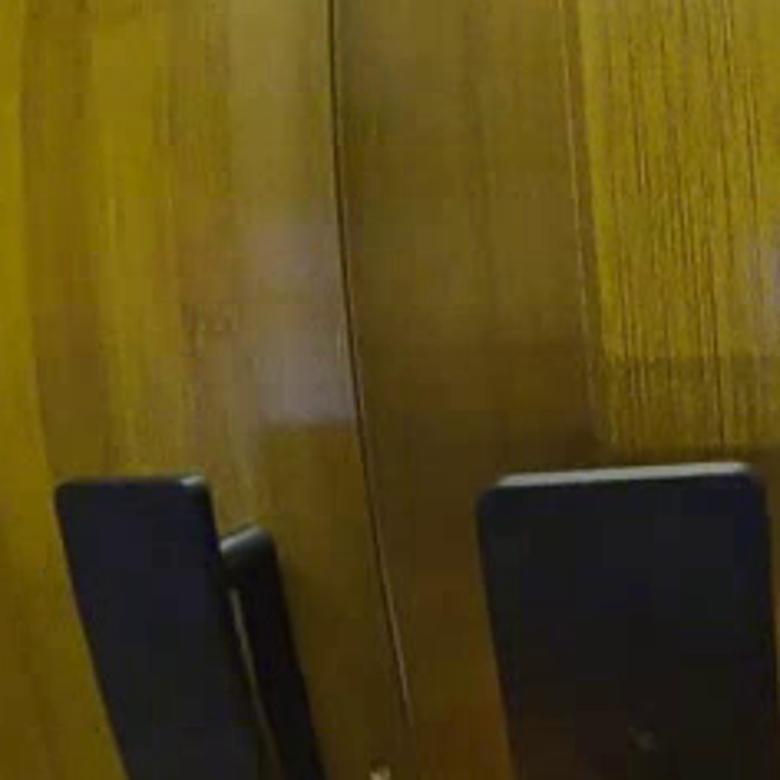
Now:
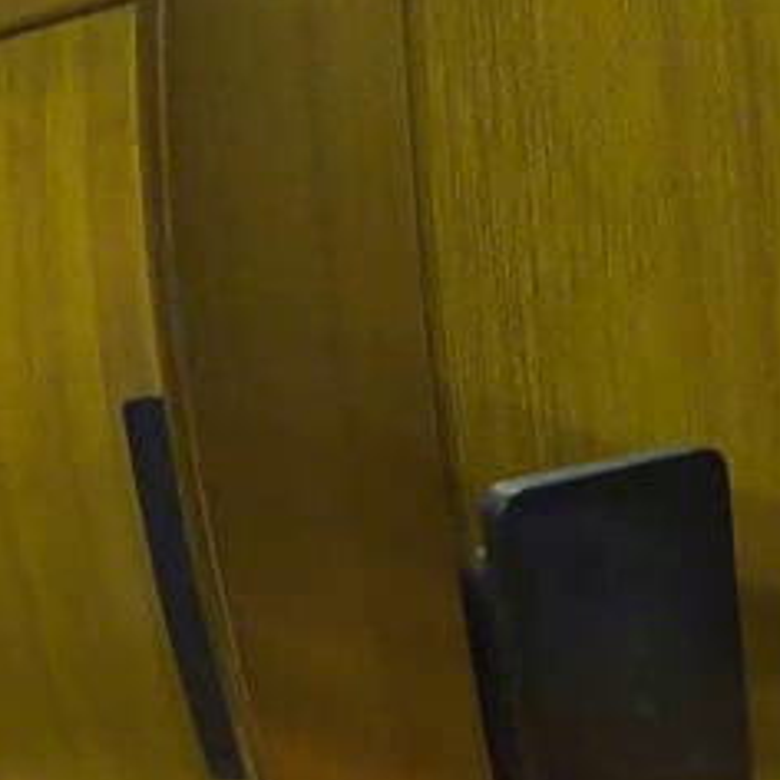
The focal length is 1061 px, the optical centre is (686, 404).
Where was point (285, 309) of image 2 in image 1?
moved
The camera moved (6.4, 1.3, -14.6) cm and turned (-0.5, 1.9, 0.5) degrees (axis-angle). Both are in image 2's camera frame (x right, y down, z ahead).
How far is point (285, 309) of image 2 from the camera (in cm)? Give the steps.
Same point in image 1: it moved, so can't triangulate
Depth by eye ≈ 13.6 cm
